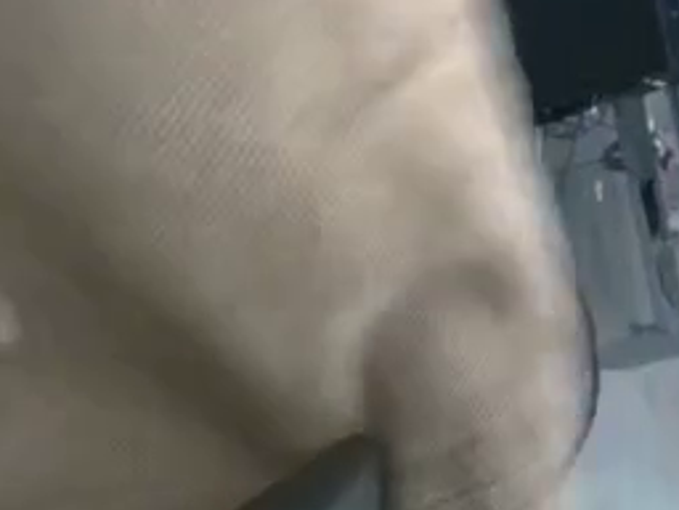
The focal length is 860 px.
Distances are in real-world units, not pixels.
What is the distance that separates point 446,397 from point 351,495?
0.025 m

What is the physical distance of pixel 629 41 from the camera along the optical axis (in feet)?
6.847

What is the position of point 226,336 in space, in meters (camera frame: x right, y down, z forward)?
(-0.013, 0.010, 0.107)

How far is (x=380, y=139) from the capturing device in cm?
10.8

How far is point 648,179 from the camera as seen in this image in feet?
8.854

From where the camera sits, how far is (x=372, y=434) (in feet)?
0.360

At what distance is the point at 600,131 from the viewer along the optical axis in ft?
9.180

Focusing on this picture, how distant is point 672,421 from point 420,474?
3393 mm

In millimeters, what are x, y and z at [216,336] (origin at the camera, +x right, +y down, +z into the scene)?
(-14, 10, 107)

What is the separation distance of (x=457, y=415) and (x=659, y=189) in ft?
9.140

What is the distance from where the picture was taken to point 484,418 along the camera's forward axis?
0.358ft

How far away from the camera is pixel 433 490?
0.110 metres

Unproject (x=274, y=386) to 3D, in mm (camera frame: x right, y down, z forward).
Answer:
(-8, 16, 109)

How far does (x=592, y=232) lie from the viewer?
271.6 cm

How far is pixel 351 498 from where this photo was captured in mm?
88
